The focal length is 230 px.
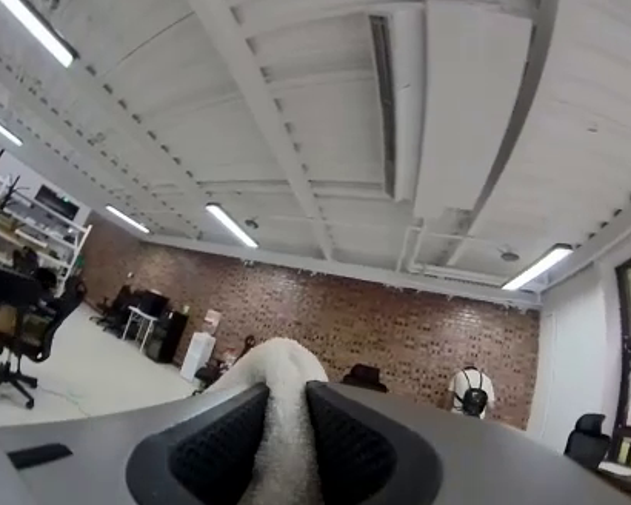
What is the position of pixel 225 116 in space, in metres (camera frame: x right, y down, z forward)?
(-0.812, -1.282, 1.893)

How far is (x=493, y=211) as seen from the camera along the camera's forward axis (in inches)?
82.12

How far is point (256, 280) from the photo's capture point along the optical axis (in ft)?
13.871

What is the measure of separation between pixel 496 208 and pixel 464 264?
4.198 ft

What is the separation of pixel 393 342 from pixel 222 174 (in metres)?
3.360

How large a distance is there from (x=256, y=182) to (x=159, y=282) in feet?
13.106

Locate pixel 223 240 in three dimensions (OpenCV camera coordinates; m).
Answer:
(-1.888, -0.248, 4.559)

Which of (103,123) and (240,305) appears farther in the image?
(240,305)

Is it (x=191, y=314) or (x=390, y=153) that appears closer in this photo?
(x=390, y=153)

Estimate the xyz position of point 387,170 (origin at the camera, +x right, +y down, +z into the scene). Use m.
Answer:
(0.557, -0.634, 1.728)

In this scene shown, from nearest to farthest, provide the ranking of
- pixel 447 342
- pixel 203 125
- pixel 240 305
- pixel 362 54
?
pixel 362 54 → pixel 203 125 → pixel 447 342 → pixel 240 305

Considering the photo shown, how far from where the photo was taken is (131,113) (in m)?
1.911

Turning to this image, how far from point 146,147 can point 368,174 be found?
2.575 metres

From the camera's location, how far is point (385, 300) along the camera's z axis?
140.38 inches

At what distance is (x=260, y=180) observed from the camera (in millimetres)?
2709

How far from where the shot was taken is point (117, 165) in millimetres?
2863

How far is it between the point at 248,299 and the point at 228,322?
1.921ft

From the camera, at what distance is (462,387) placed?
86.37 inches

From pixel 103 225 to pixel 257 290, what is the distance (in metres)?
4.983

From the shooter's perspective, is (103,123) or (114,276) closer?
(103,123)

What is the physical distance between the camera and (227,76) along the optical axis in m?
1.511

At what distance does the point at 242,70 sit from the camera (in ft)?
4.280

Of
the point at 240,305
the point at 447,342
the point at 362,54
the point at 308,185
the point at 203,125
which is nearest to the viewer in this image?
the point at 362,54
